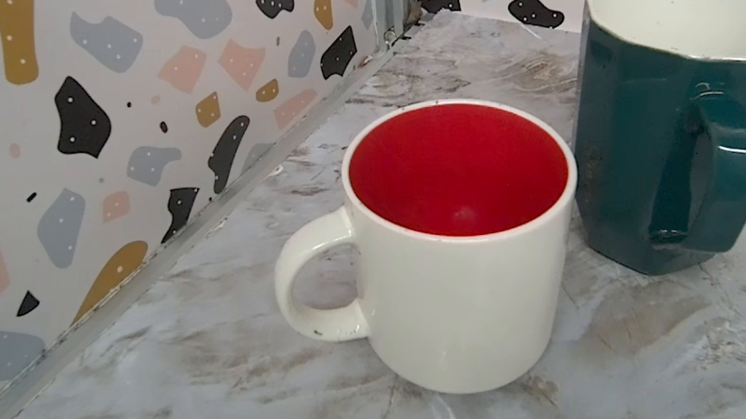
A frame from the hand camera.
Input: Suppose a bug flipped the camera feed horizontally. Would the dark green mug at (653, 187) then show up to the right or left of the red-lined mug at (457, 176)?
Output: left
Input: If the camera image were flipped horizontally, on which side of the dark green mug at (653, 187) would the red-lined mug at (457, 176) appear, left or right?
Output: right
